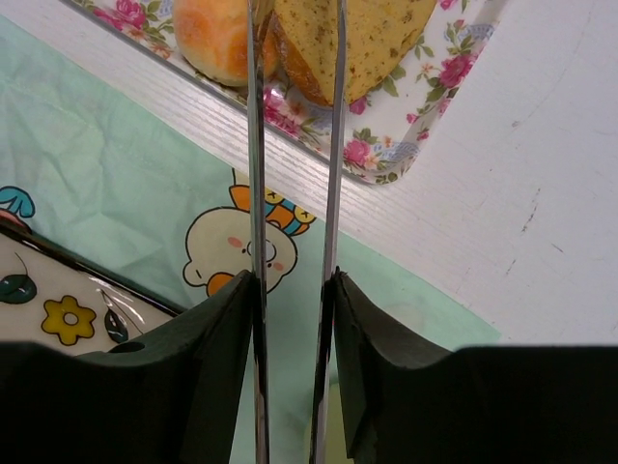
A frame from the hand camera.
For the part of the floral tray at (415,96) to be deleted by the crop, which half of the frame should be trimmed off, right or left?
Answer:
right
Would the NumPy slice img[:, :img.shape[1] // 2] include the part of the floral tray at (415,96)?
Answer:
no
